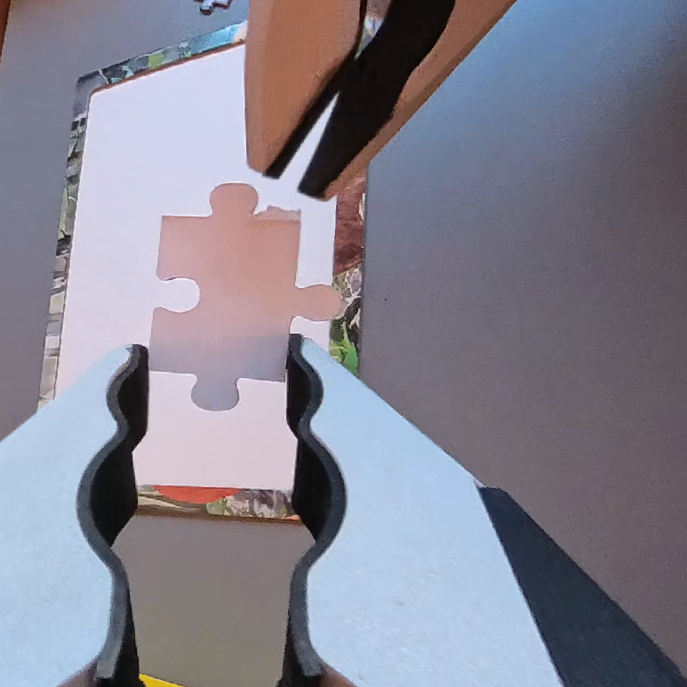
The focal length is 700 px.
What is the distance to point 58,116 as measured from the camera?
19.35 inches

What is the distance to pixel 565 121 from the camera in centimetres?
36.6

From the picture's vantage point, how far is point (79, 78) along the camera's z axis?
1.618ft

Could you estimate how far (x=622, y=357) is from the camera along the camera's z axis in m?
0.327

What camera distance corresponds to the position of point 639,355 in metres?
0.325

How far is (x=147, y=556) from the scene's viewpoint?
0.374 meters
